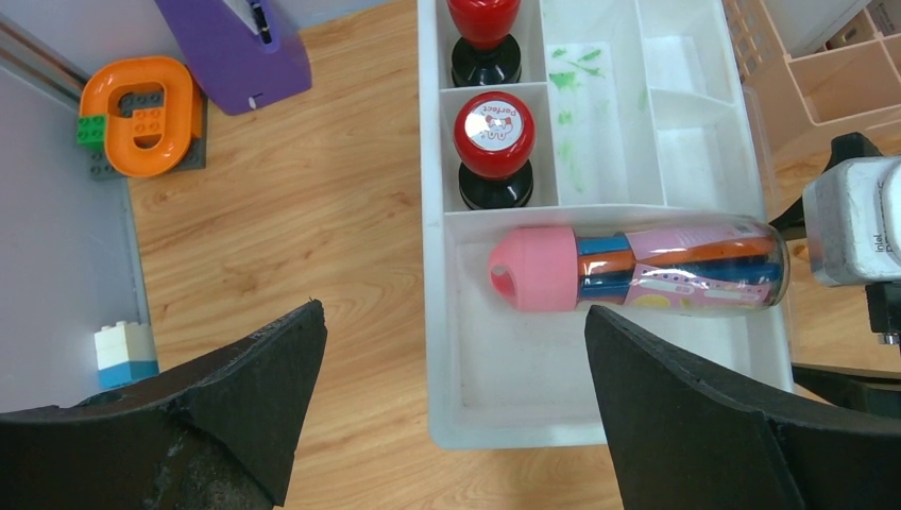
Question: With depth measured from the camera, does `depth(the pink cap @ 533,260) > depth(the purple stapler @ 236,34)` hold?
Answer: no

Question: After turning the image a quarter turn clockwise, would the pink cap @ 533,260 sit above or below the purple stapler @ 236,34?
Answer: below

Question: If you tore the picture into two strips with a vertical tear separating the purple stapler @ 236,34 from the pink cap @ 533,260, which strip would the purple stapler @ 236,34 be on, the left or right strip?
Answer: left

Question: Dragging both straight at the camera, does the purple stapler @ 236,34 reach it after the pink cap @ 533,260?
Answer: yes

